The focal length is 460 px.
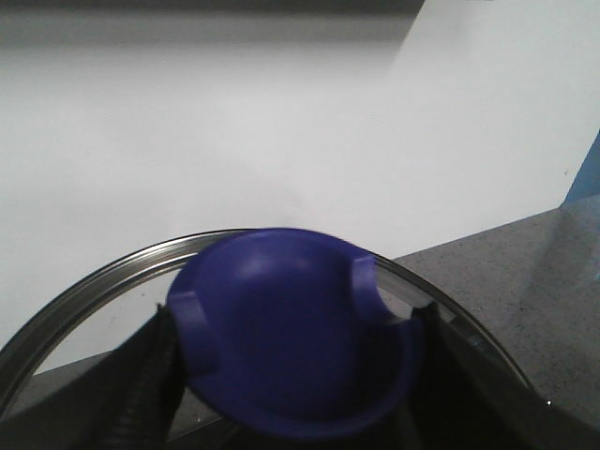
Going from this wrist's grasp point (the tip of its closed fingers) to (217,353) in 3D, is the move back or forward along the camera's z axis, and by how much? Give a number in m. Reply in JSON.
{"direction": "back", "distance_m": 0.018}

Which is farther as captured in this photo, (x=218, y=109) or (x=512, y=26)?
(x=512, y=26)

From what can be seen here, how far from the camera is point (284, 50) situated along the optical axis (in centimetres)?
33.6

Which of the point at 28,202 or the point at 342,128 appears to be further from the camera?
the point at 342,128

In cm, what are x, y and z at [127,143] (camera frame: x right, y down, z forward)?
(-11.5, -4.2, 30.8)

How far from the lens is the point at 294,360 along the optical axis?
111 millimetres

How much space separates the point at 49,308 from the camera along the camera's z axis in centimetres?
15.4

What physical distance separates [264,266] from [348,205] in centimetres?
33.4

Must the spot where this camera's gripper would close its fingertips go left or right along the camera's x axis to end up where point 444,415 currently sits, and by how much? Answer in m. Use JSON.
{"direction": "right", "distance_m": 0.028}

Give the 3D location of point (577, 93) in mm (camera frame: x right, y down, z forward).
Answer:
(334, -137, 563)

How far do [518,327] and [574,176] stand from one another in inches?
12.25

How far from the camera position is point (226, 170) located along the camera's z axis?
358 mm

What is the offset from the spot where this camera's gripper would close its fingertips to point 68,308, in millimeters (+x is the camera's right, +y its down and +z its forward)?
(-77, 1, 40)

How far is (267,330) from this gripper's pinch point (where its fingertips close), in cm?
0.8

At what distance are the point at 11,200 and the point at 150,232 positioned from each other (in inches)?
3.65

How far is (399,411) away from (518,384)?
2.6 centimetres

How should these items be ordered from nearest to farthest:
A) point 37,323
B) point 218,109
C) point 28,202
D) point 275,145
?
point 37,323 < point 28,202 < point 218,109 < point 275,145

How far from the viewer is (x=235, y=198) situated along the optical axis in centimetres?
37.6

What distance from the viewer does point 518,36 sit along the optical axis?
0.454m

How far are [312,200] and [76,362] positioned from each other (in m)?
0.240

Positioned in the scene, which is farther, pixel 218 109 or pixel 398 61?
pixel 398 61

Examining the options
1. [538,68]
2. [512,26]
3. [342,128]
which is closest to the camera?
[342,128]

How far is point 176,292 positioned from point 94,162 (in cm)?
22.7

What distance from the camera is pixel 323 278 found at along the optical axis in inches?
4.99

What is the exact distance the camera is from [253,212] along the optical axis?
1.286ft

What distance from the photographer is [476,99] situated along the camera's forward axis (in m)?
0.472

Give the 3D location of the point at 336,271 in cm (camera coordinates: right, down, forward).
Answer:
(1.0, 1.8, 12.7)
